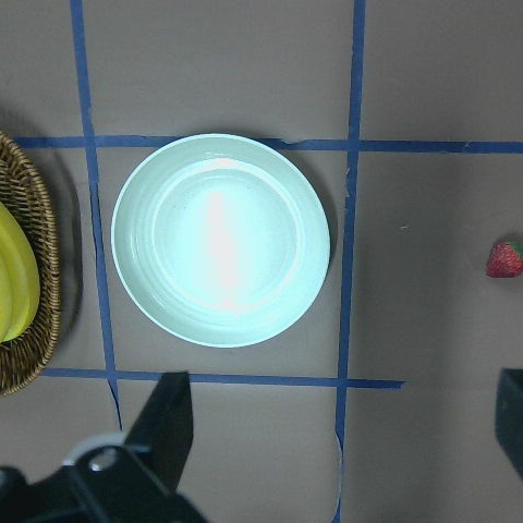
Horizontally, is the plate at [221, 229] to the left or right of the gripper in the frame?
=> left
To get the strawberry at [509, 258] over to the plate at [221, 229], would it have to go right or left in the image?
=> left
